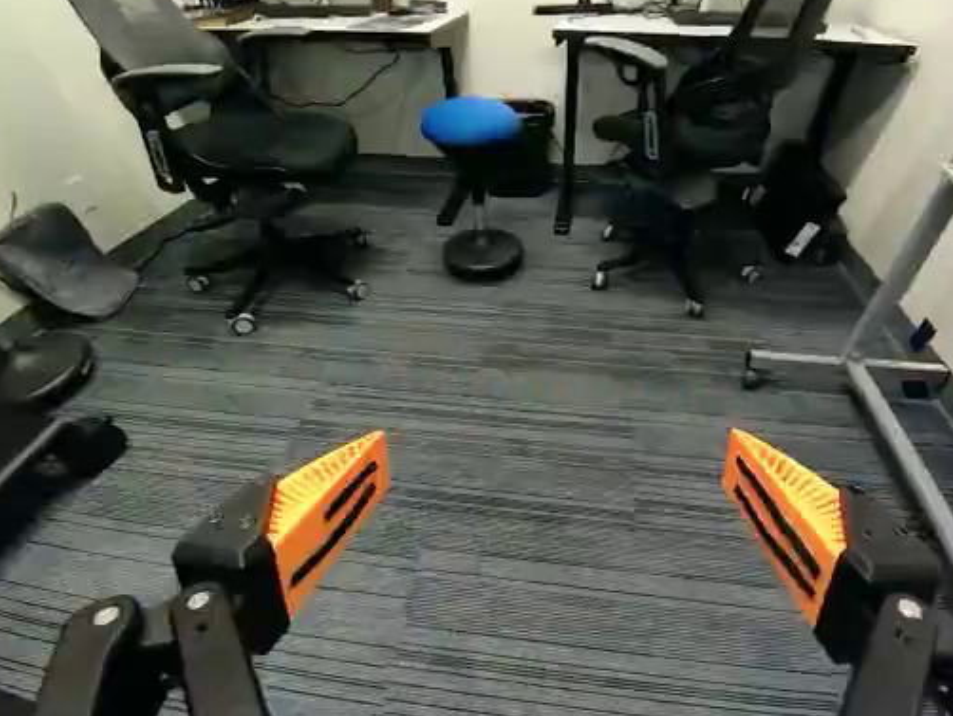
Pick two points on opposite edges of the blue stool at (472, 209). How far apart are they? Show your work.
Physical size ≈ 61.6 cm
Edge pixels: (469, 97), (475, 279)
Apparent size = √((475 − 469)² + (279 − 97)²) = 182 px
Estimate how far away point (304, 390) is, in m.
1.33
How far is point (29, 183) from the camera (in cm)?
148.6
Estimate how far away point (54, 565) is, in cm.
93.8
